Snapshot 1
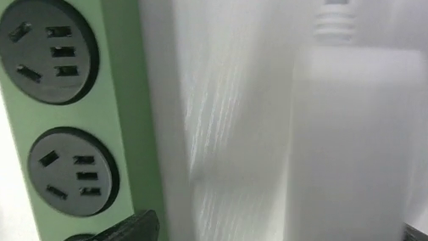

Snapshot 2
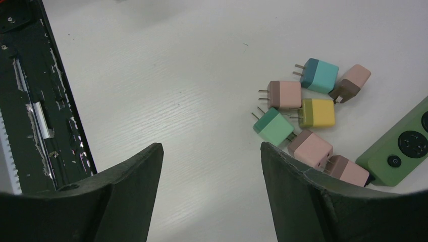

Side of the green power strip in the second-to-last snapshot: left.
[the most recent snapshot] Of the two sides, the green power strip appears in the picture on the right.
